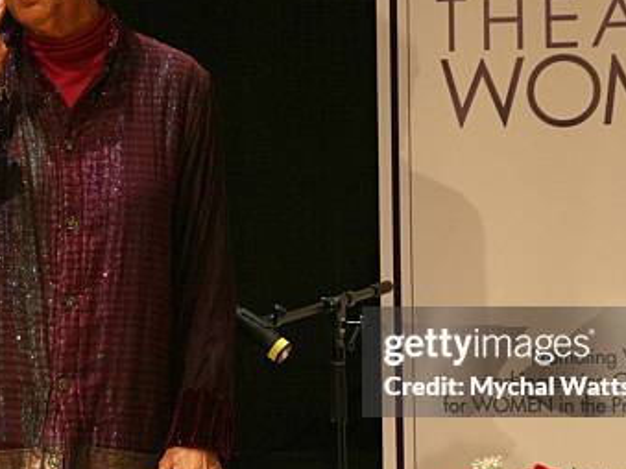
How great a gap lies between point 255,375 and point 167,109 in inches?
160

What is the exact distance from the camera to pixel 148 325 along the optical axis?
4.34 m

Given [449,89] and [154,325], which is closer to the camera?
[154,325]

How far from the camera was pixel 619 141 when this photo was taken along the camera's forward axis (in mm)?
8001

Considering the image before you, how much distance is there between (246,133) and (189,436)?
4.26 m

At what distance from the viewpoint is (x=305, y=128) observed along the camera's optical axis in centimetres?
848

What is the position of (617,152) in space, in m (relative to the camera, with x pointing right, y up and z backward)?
(0.75, 0.20, -8.01)

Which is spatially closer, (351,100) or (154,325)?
(154,325)

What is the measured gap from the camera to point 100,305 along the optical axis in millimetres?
4289

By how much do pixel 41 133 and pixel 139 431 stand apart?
442mm

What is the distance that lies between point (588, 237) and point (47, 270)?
12.6 feet

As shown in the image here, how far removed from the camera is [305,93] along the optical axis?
27.8ft

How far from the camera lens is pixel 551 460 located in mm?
8020

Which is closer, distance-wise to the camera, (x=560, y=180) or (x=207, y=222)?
(x=207, y=222)

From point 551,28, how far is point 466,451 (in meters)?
1.07

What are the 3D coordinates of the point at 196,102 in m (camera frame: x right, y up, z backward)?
(-0.16, 0.19, -4.56)

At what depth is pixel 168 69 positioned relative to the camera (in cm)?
454

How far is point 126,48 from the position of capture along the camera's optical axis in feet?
15.0

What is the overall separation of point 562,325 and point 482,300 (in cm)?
21

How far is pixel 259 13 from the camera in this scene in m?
8.51

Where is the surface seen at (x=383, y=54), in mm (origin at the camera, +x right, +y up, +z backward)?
(177, 454, -8151)
